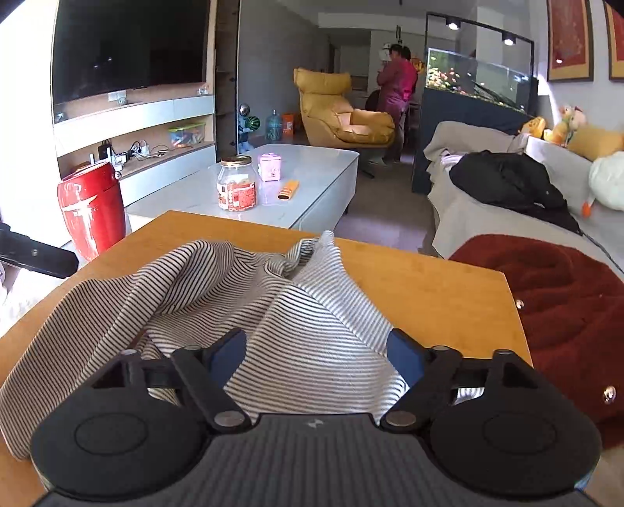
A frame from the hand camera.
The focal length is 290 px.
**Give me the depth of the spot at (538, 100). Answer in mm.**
1458

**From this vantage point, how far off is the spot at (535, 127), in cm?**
141.6

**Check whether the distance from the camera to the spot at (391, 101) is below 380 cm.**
Yes

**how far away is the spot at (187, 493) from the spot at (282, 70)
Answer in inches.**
173.3

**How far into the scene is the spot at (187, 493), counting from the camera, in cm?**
3.5

